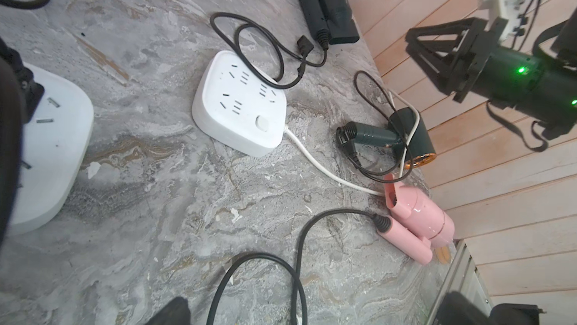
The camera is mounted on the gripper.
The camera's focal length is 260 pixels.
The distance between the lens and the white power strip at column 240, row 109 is 26.8 cm.
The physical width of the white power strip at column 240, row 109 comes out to 9.7 cm.
